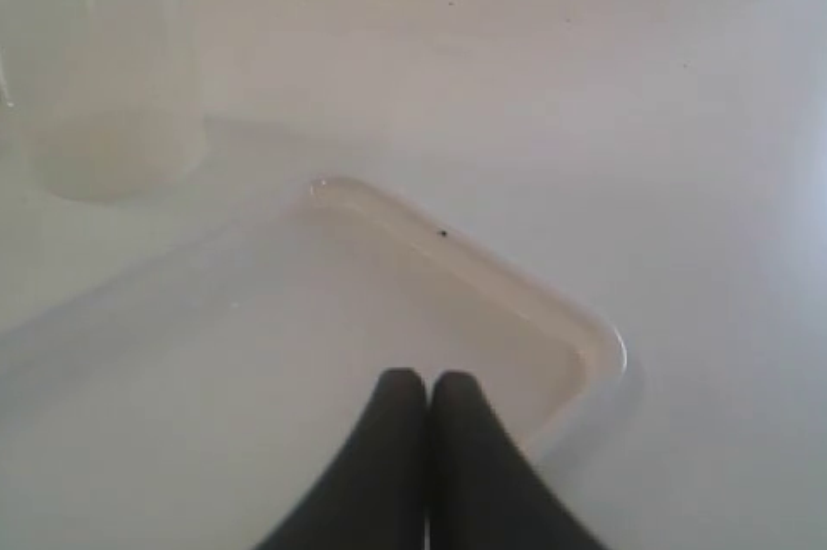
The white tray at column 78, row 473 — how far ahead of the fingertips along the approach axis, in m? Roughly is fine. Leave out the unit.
0.12
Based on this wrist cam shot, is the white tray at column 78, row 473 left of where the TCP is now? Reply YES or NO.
YES
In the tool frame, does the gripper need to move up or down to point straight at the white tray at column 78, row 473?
down
